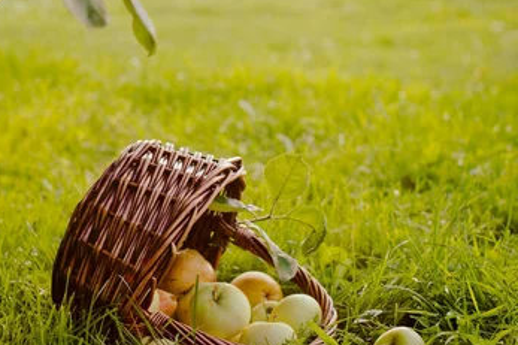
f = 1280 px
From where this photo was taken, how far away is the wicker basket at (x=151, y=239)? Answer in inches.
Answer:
I'd estimate 48.3 inches.
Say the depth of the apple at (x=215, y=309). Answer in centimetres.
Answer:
129.4 centimetres, roughly.
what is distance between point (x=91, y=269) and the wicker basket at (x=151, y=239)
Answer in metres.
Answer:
Somewhere around 0.081 metres.
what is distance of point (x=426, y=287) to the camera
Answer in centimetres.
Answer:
Roughly 140.2 centimetres from the viewpoint.
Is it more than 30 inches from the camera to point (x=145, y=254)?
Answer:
Yes
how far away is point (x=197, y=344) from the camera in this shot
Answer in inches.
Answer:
I'd estimate 48.5 inches.
